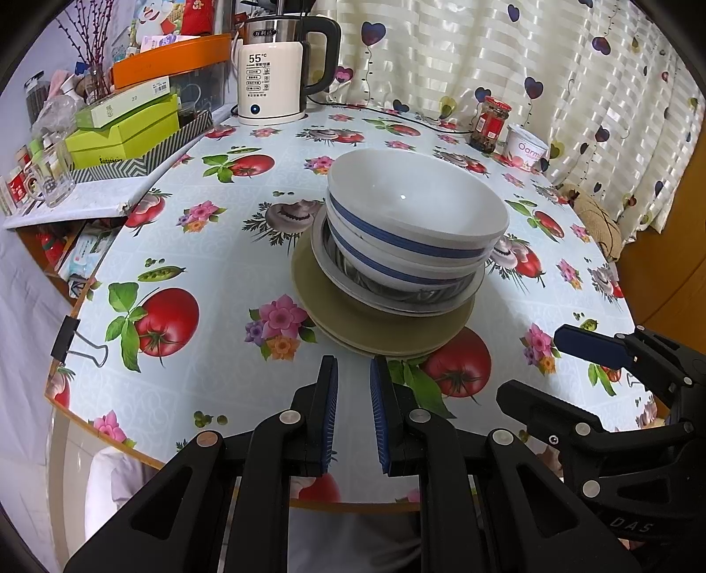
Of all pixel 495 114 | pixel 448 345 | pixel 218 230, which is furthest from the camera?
pixel 495 114

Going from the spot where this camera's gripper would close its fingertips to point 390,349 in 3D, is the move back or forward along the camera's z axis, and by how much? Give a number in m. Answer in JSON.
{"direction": "forward", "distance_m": 0.037}

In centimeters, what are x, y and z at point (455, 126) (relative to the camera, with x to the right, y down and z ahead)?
(27.7, -45.1, 58.0)

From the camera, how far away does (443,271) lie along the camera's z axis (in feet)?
0.42

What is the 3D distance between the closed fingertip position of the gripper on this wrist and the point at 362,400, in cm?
5.9

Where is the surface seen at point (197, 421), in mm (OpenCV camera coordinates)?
(-105, 86, 150)

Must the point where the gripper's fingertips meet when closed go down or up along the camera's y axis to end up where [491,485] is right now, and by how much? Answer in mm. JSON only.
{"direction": "down", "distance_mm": 17}

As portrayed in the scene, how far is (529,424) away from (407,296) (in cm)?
9.4

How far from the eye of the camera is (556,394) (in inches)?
7.45

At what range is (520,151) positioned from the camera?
467 millimetres

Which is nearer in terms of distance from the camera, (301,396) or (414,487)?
(301,396)

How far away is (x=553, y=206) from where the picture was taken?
415mm

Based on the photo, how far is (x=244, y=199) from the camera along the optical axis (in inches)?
11.17

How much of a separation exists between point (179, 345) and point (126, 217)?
262 millimetres

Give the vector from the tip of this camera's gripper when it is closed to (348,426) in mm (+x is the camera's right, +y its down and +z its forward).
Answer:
(-1, 51, 34)

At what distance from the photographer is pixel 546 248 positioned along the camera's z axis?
1.036 feet

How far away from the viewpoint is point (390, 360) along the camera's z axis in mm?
196

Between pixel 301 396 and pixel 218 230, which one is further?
pixel 218 230

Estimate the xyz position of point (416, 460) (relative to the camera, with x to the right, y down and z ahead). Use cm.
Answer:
(1.8, 4.6, 6.5)

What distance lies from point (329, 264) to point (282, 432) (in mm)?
110

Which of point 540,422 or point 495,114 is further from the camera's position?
point 495,114

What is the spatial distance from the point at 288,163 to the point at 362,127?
22.5 centimetres

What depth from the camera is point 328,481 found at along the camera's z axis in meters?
0.14

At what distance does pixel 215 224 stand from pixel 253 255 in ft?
0.22

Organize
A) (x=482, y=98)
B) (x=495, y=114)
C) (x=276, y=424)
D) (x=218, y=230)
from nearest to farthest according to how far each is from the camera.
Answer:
(x=276, y=424) < (x=218, y=230) < (x=495, y=114) < (x=482, y=98)

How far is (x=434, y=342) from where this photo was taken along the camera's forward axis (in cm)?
17.3

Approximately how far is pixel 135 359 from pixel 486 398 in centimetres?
28.3
